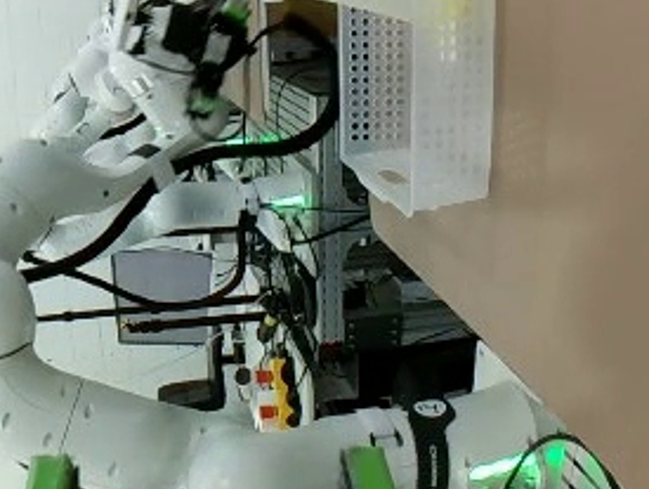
[request] Guess how far the basket seen at [435, 147] is from the lens.
[reply] About 70.5cm.
[request] Which is the more distant of pixel [199, 471] and pixel [565, 29]?
[reply] Pixel [199, 471].
[request] Could you tell me how far apart pixel [260, 296] and the basket seen at [435, 147] really are?
[reply] About 167.9cm.
[request] Which is at less depth: pixel [617, 256] or pixel [484, 362]?
[reply] Pixel [617, 256].
[request] closest to cam between pixel [246, 329] and pixel [574, 253]?
[reply] Pixel [574, 253].
[request] how far away is pixel [260, 296] from the camera in this shot
[reply] About 234.8cm.
[request] what's the real distance pixel [199, 471] to pixel [565, 29]
[reply] About 55.3cm.
